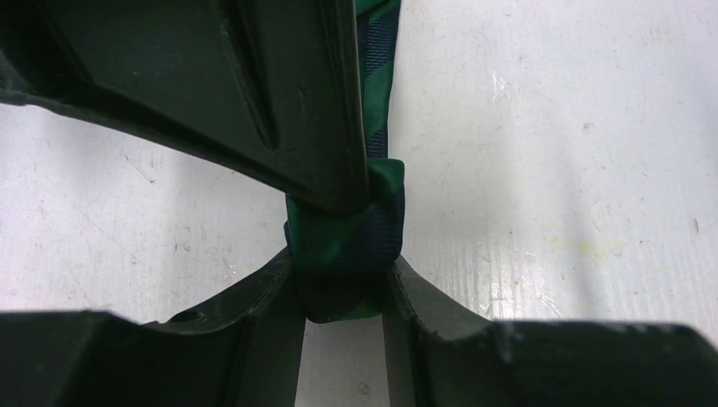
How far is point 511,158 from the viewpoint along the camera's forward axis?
0.157 m

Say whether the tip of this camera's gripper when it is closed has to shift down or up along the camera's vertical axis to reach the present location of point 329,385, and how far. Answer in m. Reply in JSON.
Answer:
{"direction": "down", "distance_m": 0.054}

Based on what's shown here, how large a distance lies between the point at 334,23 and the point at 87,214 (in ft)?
0.525

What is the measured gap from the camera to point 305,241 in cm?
11.0

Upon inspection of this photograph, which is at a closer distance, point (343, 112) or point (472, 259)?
point (343, 112)

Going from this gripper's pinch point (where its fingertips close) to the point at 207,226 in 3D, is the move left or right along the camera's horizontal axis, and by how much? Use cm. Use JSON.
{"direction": "left", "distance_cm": 6.1}

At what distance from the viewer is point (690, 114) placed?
155 mm

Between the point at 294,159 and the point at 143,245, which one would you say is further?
the point at 143,245

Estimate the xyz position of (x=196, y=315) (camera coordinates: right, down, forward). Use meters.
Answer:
(-0.033, 0.022, 0.074)

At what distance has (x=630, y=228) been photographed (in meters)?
0.149

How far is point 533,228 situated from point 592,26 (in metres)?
0.097

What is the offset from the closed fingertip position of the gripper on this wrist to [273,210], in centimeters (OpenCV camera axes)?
(-3.2, -1.6, 1.2)

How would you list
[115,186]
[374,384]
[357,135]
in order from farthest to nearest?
[115,186]
[374,384]
[357,135]

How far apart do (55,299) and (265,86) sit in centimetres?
15.9

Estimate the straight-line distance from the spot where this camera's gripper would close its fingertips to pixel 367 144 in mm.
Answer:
45

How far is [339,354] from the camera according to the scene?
0.149 metres

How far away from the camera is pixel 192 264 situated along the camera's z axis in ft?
0.524

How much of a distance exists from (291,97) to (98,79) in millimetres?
37

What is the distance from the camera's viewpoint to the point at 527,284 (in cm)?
14.8

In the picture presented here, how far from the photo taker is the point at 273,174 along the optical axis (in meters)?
0.093

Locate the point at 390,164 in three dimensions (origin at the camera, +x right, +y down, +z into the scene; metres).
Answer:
(0.010, -0.013, 0.111)

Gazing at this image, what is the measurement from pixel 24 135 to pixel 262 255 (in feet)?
0.448

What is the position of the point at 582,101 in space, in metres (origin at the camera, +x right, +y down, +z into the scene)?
(0.099, -0.047, 0.159)

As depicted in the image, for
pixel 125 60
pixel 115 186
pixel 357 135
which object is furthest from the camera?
pixel 115 186

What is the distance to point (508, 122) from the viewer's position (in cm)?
16.0

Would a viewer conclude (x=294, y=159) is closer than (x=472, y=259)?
Yes

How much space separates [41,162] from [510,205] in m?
0.219
